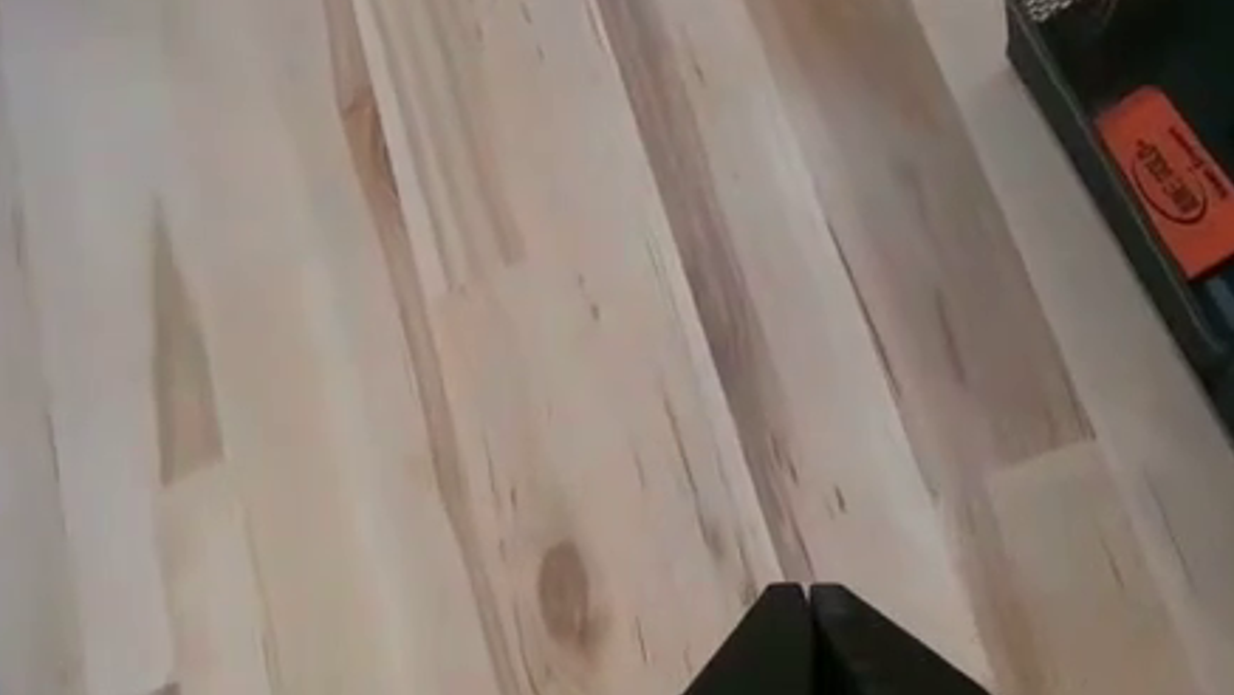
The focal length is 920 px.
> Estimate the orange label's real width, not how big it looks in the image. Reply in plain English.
2 cm wide.
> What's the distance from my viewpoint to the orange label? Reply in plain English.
I'd say 22 cm.
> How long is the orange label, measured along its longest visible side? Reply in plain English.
5 cm.
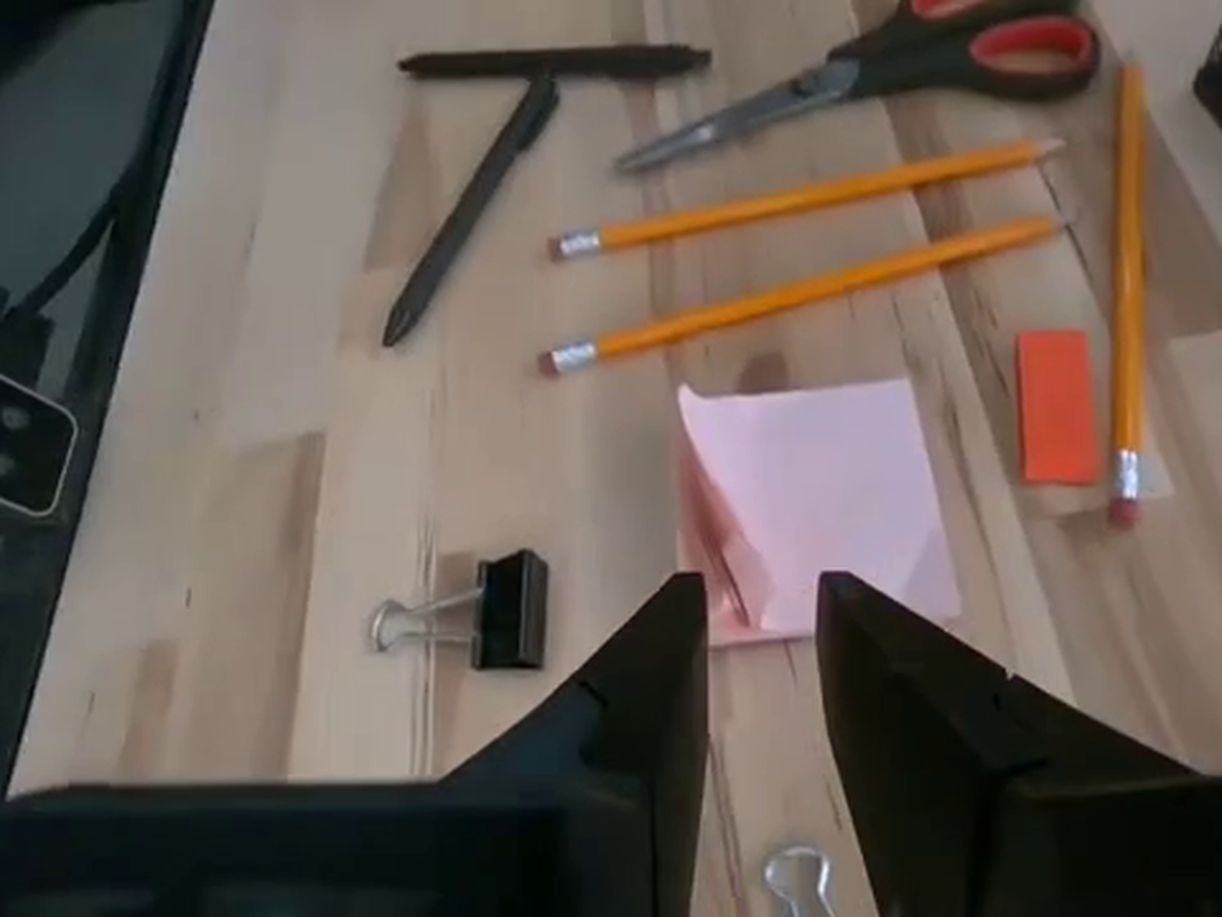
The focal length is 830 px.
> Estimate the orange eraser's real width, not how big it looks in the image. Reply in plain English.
2 cm wide.
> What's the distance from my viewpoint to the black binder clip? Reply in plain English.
I'd say 24 cm.
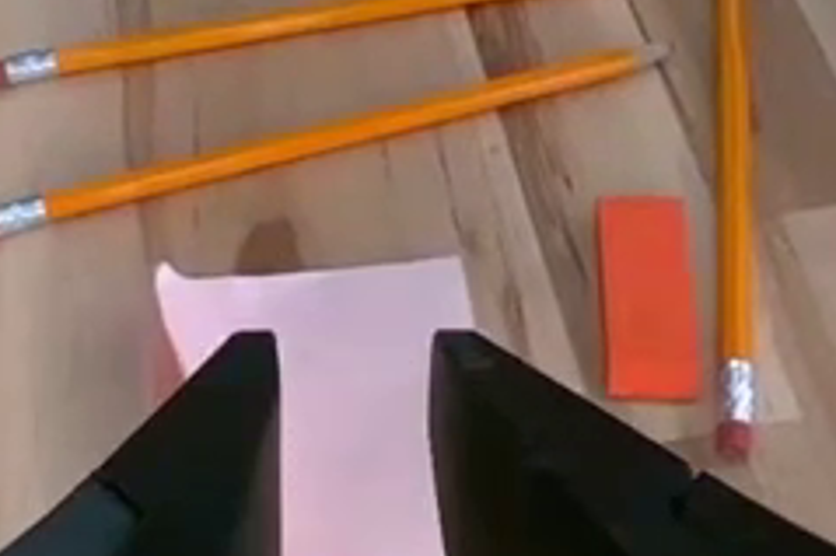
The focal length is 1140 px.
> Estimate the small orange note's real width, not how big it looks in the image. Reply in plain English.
2 cm wide.
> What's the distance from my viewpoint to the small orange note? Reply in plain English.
I'd say 26 cm.
